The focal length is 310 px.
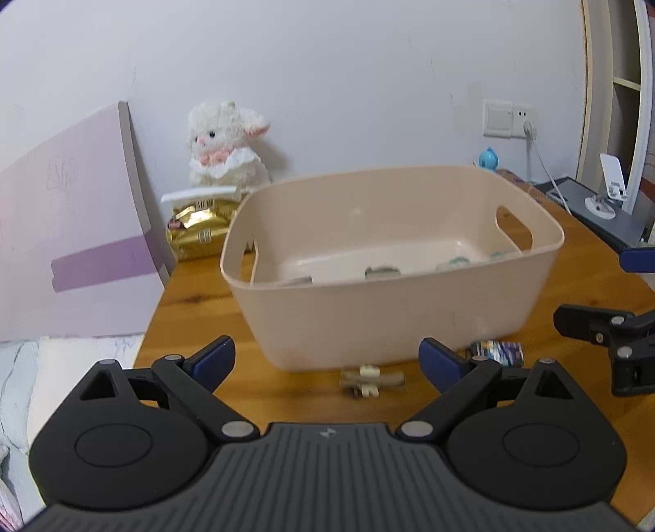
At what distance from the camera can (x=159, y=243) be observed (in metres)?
0.633

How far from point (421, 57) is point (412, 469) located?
26.95 inches

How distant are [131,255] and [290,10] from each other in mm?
609

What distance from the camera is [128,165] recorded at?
50.8cm

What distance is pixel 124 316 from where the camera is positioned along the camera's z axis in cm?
64.3

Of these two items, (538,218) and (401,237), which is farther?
(401,237)

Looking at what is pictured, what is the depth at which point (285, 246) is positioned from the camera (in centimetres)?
39.6

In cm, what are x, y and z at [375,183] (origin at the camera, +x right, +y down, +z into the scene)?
(5.9, -10.1, 36.4)

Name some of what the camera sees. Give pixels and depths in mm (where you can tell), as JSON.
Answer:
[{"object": "gold packet", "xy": [196, 233], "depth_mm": 439}, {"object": "small blue printed box", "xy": [497, 352]}, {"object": "white plush lamb", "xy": [225, 143], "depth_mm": 479}, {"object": "beige plastic bin", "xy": [393, 319], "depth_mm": 217}]

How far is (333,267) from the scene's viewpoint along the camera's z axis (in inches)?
15.62

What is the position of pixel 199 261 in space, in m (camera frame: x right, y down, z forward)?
(-0.205, -0.007, 0.458)

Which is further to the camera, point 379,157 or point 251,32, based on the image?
point 379,157

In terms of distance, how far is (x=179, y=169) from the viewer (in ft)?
1.945

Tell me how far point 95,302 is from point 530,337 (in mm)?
884

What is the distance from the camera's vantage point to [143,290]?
61.5cm

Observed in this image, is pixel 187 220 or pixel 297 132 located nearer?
pixel 187 220

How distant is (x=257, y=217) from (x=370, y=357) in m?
0.201

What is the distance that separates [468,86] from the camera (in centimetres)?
54.7
